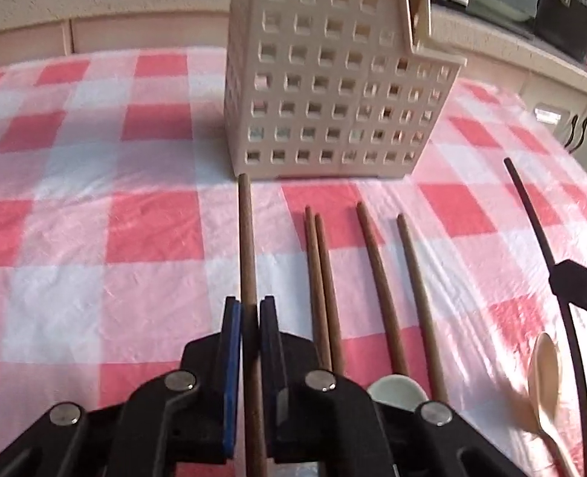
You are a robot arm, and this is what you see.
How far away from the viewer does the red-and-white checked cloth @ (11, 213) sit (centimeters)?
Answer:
It's roughly 18.9 cm from the lens.
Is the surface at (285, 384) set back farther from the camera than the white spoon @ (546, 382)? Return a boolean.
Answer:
False
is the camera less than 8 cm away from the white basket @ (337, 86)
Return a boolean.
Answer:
False
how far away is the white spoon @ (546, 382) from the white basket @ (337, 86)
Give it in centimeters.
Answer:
I'd say 21.1 cm.
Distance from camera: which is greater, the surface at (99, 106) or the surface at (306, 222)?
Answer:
It would be the surface at (99, 106).
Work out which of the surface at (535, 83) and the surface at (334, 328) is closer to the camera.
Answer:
The surface at (334, 328).
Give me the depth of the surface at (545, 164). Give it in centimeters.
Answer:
The depth is 37.8 cm.
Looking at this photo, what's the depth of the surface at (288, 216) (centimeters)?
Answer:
Looks like 23.5 cm.
